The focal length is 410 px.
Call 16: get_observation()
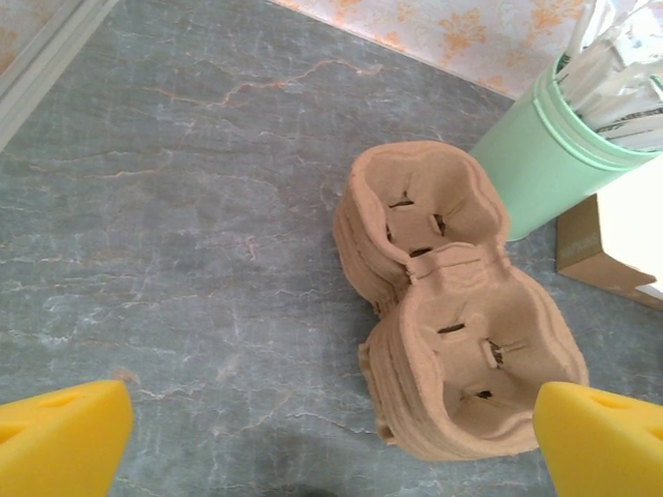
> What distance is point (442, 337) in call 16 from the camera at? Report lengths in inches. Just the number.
10.8
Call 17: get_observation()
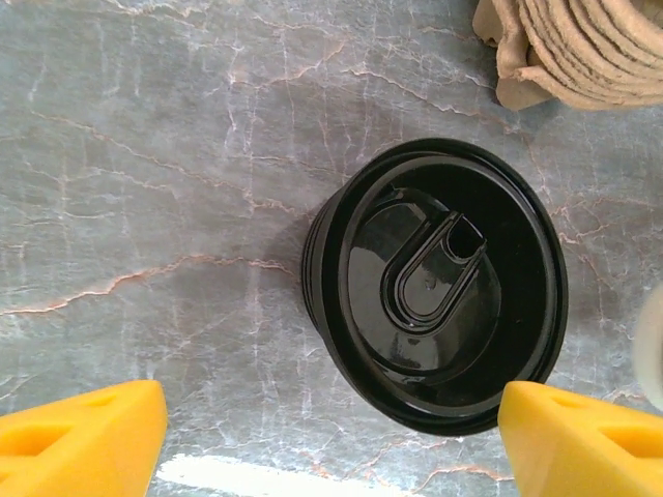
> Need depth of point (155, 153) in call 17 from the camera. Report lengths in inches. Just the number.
6.8
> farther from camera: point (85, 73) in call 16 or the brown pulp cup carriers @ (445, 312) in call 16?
point (85, 73) in call 16
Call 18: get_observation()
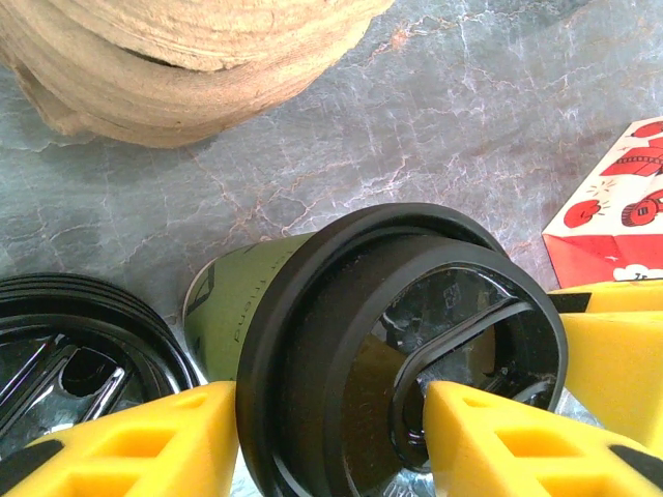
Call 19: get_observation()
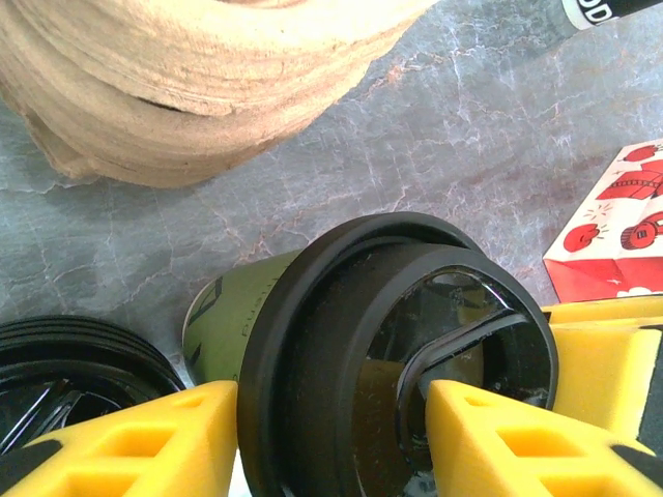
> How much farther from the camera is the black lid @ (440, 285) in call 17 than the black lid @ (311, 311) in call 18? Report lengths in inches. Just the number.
2.8
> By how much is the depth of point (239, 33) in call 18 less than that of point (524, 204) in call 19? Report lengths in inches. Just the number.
10.1
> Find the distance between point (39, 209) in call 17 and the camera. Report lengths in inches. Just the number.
6.3
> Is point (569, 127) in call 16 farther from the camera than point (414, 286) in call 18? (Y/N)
Y.
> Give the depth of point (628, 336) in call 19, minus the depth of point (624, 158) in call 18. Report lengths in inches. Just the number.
-10.9
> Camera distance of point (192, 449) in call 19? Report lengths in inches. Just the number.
2.6
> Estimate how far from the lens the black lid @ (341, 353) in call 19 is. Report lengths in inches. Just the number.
3.1
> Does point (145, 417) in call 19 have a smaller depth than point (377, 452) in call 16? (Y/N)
Y.
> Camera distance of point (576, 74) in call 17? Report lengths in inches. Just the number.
6.2
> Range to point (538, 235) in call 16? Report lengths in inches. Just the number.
17.0
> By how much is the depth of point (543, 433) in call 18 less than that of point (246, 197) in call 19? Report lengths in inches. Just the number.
5.0
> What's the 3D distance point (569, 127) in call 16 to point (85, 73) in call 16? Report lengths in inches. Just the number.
16.6
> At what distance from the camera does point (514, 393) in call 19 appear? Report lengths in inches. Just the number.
4.4
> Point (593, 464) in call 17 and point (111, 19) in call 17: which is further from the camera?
point (111, 19) in call 17
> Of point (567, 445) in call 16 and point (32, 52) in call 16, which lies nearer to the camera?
point (567, 445) in call 16
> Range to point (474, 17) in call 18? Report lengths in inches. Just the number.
11.2
